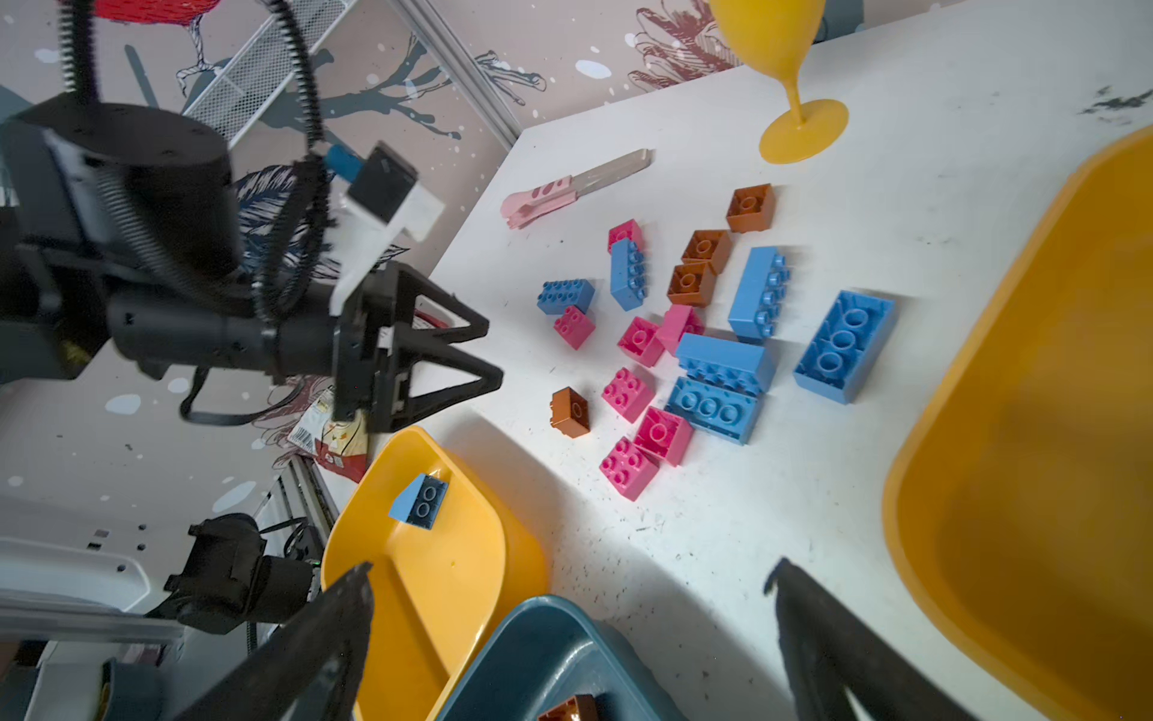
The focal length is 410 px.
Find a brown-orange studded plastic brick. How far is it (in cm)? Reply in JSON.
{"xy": [754, 201], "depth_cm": 35.1}
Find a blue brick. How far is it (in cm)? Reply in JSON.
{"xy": [838, 358], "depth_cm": 25.4}
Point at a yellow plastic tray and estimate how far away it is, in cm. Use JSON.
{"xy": [1018, 491], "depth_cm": 19.4}
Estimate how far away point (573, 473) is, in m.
0.358
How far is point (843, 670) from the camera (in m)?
0.070
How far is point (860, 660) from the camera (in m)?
0.066
